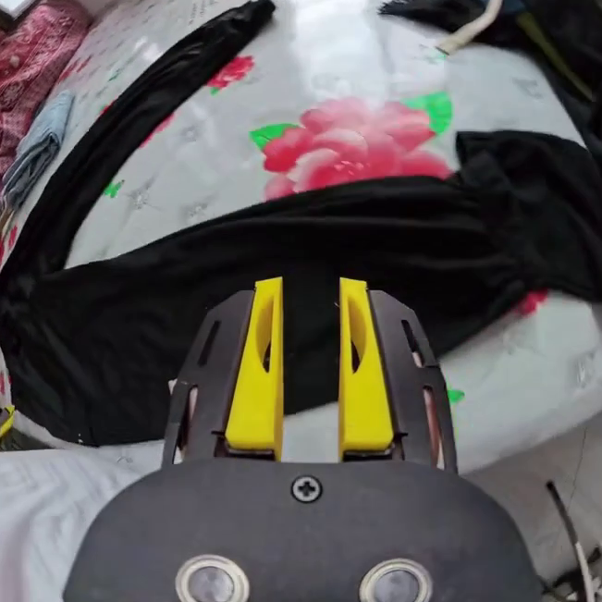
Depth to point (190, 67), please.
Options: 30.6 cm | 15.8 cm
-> 30.6 cm
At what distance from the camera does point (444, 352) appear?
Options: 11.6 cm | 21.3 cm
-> 21.3 cm
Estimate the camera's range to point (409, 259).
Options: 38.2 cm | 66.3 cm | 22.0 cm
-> 22.0 cm
